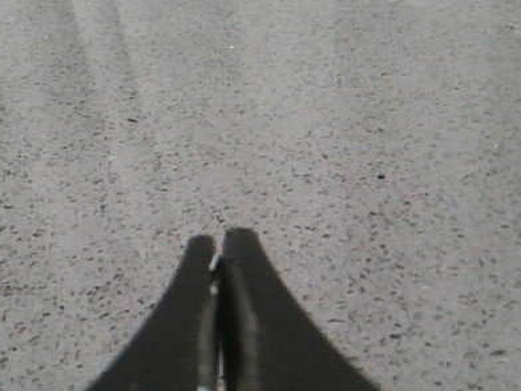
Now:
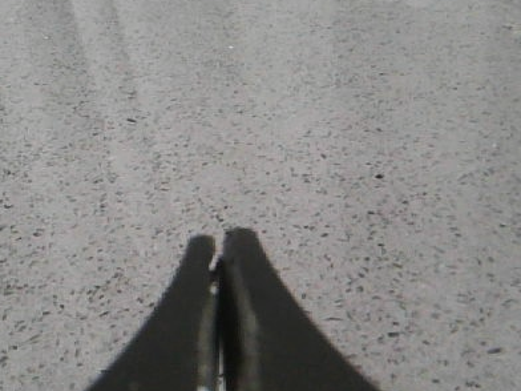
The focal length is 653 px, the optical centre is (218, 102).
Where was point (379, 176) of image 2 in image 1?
[380, 176]
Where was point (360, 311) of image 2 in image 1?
[362, 313]
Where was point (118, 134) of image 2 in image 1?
[119, 135]
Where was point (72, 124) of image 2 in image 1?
[72, 124]
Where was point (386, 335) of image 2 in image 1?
[387, 337]
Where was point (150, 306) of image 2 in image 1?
[150, 307]
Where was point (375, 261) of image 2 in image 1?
[377, 262]
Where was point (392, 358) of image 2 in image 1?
[394, 360]
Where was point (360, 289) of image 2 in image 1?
[362, 290]
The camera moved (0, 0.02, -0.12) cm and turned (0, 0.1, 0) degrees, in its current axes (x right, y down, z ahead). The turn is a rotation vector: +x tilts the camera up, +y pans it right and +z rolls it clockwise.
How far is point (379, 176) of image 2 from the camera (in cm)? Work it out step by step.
In image 1: (380, 176)
Lens distortion: small
Corrected for the turn = (380, 176) rotated by (0, -0.1, 0) degrees = (379, 176)
Shift in x = 379 - 379 = 0 px, too small to triangulate
Estimated depth ~ 26.8 cm
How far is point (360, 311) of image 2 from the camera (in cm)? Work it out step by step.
In image 1: (362, 313)
Lens distortion: small
Corrected for the turn = (362, 313) rotated by (0, -0.1, 0) degrees = (361, 313)
Shift in y = 313 - 311 = 2 px, too small to triangulate
Estimated depth ~ 20.6 cm
